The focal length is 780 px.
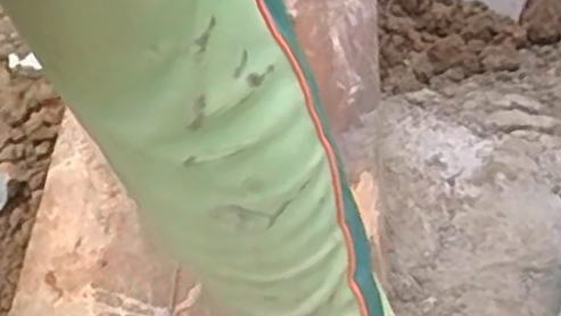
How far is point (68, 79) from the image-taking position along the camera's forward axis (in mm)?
301

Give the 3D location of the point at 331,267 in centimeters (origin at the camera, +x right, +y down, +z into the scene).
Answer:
(2.3, 5.0, 35.3)

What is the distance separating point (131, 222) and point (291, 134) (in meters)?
0.51

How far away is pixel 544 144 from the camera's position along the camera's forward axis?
2.638 ft

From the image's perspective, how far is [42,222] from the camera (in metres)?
0.84

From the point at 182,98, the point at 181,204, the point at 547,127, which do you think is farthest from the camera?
the point at 547,127

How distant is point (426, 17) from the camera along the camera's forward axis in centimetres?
119.3

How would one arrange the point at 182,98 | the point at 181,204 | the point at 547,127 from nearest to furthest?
the point at 182,98 < the point at 181,204 < the point at 547,127

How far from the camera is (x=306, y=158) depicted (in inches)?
12.54

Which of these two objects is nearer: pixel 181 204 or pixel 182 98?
pixel 182 98

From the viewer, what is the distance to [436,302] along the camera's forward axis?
0.70 metres

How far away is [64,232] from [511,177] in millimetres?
458

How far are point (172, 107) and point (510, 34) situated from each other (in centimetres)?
97.3

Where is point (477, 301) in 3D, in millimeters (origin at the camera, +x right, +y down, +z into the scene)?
(177, 130, 694)

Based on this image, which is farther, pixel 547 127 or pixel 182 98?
pixel 547 127

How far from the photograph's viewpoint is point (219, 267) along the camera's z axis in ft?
1.14

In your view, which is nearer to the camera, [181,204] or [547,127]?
[181,204]

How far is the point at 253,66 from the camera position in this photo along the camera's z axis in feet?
0.96

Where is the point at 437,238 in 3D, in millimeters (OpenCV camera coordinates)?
(149, 77, 739)

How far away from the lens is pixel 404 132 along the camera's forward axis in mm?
825

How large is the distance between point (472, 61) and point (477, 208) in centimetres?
43.4

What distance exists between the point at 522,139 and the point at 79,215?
47.1 cm

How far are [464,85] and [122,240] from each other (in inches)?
17.22
